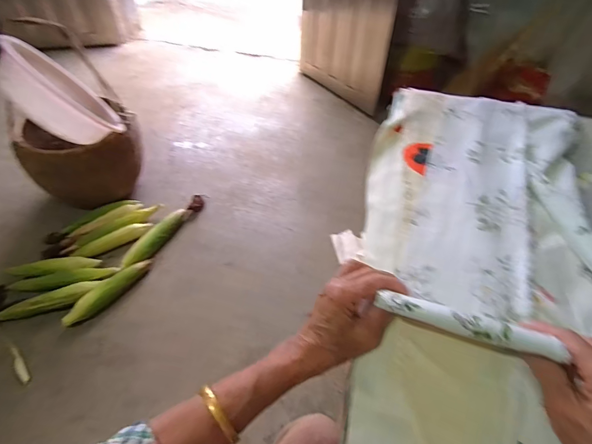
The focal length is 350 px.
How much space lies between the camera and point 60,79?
3.376 ft

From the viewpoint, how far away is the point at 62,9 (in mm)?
2029

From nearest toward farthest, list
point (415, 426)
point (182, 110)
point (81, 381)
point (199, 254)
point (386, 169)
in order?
1. point (415, 426)
2. point (386, 169)
3. point (81, 381)
4. point (199, 254)
5. point (182, 110)

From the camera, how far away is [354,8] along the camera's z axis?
1663 millimetres

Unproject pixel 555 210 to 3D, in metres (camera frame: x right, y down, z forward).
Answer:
(0.326, -0.015, 0.445)

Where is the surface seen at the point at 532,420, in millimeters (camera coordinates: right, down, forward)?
(192, 161, 288)

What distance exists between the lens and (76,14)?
2060 millimetres

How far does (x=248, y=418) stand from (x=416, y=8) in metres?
1.95

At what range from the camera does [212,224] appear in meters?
1.29

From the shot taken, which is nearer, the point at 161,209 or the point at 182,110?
the point at 161,209

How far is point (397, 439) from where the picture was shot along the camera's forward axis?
29.3 centimetres

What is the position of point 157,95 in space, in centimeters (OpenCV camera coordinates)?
(-68.9, -62.9, 176.6)

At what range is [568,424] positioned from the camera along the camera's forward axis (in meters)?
0.26

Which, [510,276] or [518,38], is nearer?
[510,276]

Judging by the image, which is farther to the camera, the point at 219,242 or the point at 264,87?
the point at 264,87

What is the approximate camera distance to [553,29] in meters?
1.67

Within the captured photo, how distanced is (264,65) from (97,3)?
3.415 feet

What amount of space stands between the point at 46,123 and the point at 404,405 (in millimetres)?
1077

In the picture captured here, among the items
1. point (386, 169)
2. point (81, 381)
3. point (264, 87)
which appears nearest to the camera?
point (386, 169)

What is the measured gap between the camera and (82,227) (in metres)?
1.24

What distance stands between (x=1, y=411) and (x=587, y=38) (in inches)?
93.84

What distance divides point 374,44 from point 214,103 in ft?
2.72

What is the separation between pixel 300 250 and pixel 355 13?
119.8 centimetres
